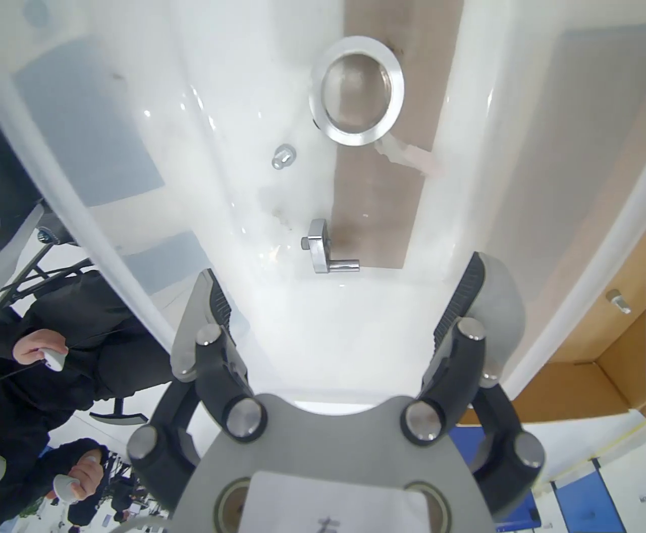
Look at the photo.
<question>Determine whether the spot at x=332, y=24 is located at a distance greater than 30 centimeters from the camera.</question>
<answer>No.</answer>
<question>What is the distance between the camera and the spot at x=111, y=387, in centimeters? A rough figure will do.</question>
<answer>74 centimeters from the camera.</answer>
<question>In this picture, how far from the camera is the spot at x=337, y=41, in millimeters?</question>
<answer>Somewhere near 118 millimeters.</answer>
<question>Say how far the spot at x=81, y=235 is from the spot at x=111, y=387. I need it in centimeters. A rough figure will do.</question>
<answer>It comes to 103 centimeters.</answer>
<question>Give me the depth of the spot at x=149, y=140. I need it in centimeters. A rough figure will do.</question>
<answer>I'd say 15 centimeters.</answer>
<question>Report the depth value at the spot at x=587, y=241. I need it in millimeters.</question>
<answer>About 93 millimeters.</answer>
